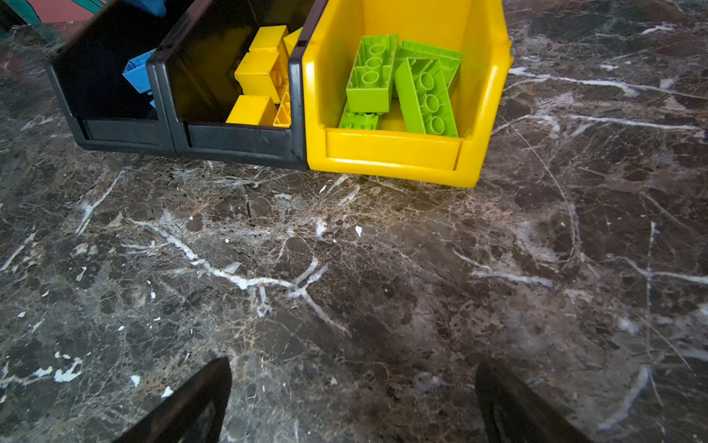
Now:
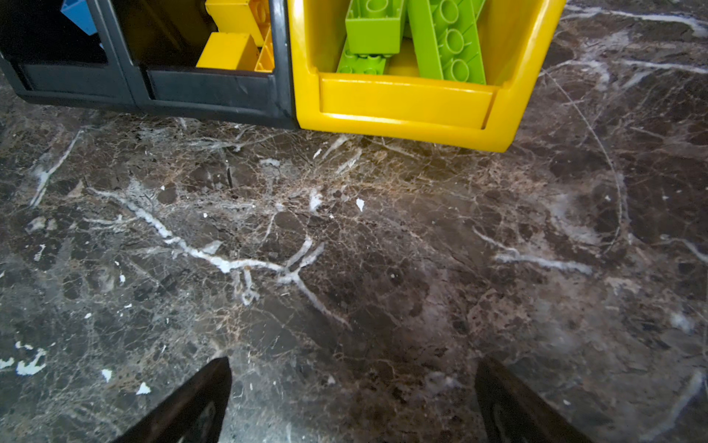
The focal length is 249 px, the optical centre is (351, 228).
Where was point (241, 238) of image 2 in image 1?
[257, 260]
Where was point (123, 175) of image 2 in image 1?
[157, 207]
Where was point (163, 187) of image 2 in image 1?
[191, 217]
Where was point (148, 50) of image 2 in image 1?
[188, 108]
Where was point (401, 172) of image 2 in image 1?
[392, 204]
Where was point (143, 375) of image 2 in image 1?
[168, 380]
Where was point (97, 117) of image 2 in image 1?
[137, 160]
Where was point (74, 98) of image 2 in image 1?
[124, 146]
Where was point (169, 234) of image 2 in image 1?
[195, 257]
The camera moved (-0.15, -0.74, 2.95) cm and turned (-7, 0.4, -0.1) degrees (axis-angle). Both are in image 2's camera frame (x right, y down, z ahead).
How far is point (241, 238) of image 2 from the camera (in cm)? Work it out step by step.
In image 1: (257, 260)
Lens distortion: small
Corrected for the turn = (257, 260) rotated by (7, -0.4, 0.1) degrees = (256, 229)
Shift in x = 256 - 241 = 15 px
Pixels from centre = 256 - 351 = -95 px
Depth = (focal length * move right - pixels from centre * move ahead) / shift = (249 * (-0.15) - (-95) * 2.95) / 15 = (-37.35 - (-280.25)) / 15 = 242.9 / 15 = 16.2 cm
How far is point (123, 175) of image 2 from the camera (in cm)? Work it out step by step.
In image 1: (157, 207)
Lens distortion: small
Corrected for the turn = (157, 207) rotated by (7, -0.4, 0.1) degrees = (151, 175)
Shift in x = 151 - 123 = 28 px
Pixels from centre = 151 - 351 = -200 px
Depth = (focal length * move right - pixels from centre * move ahead) / shift = (249 * (-0.15) - (-200) * 2.95) / 28 = (-37.35 - (-590)) / 28 = 552.65 / 28 = 19.7 cm
